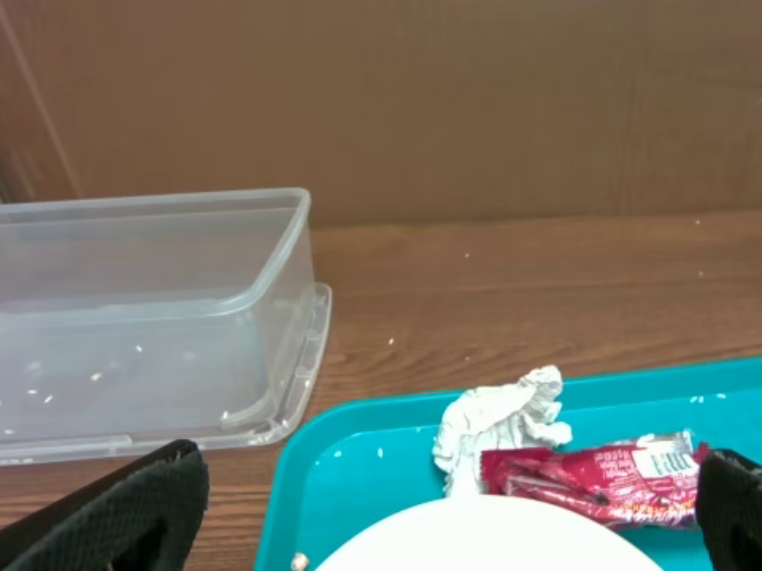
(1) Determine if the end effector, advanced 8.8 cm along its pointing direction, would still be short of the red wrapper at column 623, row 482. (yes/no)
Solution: yes
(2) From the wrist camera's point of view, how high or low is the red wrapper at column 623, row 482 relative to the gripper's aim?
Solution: Should be 14.2 cm down.
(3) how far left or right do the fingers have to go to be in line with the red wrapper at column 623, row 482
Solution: My estimate is 9.1 cm to the right.
